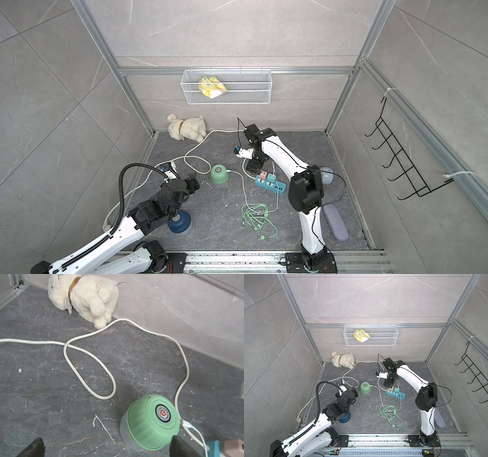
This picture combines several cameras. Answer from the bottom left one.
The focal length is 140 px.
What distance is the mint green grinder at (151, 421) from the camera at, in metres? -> 0.231m
